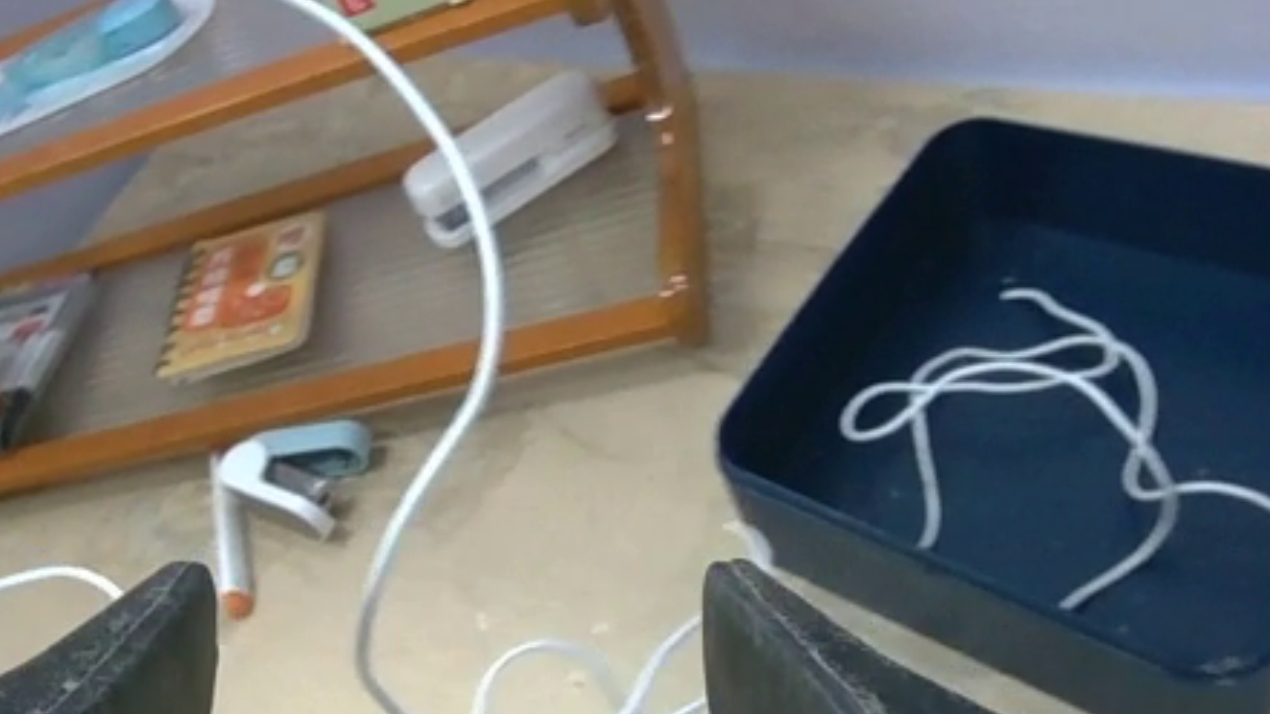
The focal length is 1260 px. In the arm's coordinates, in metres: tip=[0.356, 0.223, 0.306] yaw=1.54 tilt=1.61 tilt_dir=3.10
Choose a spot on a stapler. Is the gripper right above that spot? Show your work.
Stapler: pixel (298, 467)
Spot straight below the gripper: below the picture
Error right in the picture ≈ -0.197 m
Error up in the picture ≈ 0.287 m
Picture right, in the arm's axes = (cos(yaw), sin(yaw)) = (cos(1.54), sin(1.54)) = (0.031, 1.000)
Picture up, in the arm's axes = (-sin(yaw), cos(yaw)) = (-1.000, 0.031)
Move = error right × picture right + error up × picture up = -0.197 × (0.031, 1.000) + 0.287 × (-1.000, 0.031) = (-0.293, -0.188) m
Goal = tip + move = (0.356, 0.223) + (-0.293, -0.188) = (0.063, 0.035) m
Length of the move = √((-0.293)² + (-0.188)²) = 0.348 m
Lined up (within 0.02 m)? 0.348 ≥ 0.02, so no
